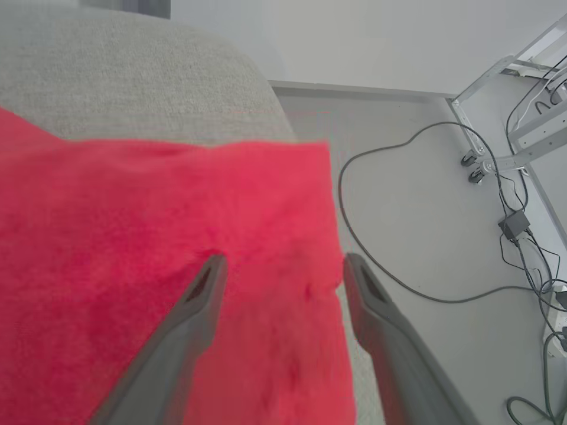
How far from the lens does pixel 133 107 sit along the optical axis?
0.196 m

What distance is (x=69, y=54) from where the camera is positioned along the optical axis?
19.6 cm

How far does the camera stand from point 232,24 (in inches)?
19.89

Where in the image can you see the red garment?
[77,265]

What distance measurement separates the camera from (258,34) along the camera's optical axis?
53.9 cm

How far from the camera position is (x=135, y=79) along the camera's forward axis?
0.650 ft

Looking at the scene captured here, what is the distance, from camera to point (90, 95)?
0.197 meters

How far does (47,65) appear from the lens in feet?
0.653

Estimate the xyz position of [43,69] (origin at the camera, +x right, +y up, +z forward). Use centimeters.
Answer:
(-17.4, 10.4, 20.1)

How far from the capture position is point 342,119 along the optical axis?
757 millimetres

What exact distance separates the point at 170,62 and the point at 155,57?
0.012 metres

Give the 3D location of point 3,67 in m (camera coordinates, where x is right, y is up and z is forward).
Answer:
(-0.198, 0.103, 0.192)

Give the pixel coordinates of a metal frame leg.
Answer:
(538, 145)
